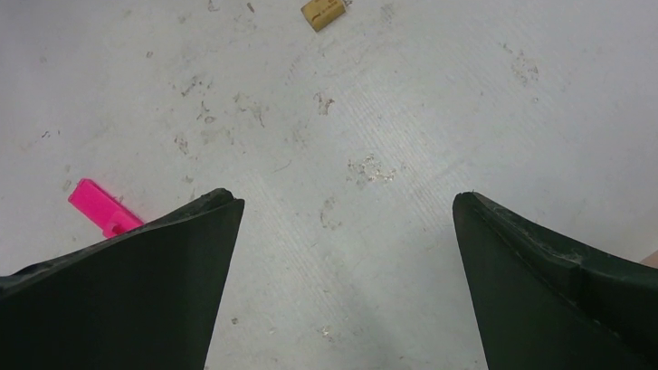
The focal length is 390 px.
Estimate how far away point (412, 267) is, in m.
0.29
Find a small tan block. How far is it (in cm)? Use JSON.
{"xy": [325, 8], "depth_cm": 33.6}
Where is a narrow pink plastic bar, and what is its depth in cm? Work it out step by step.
Position in the image: (90, 198)
Edge pixels: (94, 223), (114, 198)
Span in the image = sqrt((114 - 94)^2 + (223 - 198)^2) = 32 px
Real span: about 2.8 cm
Depth = focal length * real span / span in the image = 390 * 2.8 / 32 = 34.1 cm
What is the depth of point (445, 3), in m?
0.33
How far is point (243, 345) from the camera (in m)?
0.30
